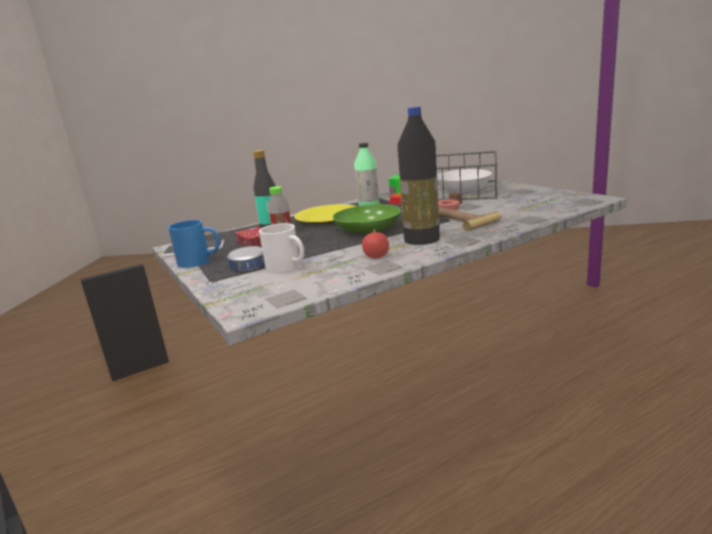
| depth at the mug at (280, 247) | 3.6 ft |
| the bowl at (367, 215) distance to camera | 4.7 ft |
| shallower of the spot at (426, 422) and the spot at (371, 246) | the spot at (371, 246) |
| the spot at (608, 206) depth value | 4.5 ft |
